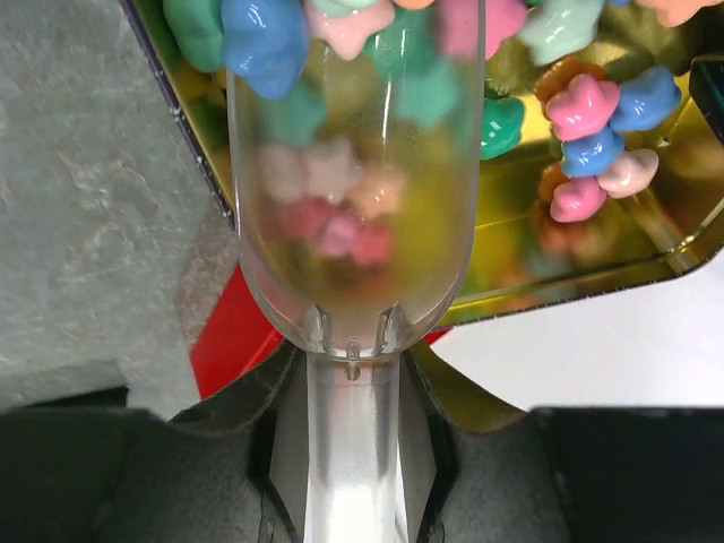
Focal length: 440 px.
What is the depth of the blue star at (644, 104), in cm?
15.8
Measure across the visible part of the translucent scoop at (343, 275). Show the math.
Real span ≈ 5.5 cm
Opposite edges: (247, 282), (465, 267)
Apparent span = sqrt((465 - 247)^2 + (282 - 267)^2) = 219 px
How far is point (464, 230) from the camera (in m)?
0.11
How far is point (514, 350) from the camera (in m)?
0.55
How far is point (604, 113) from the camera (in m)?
0.15
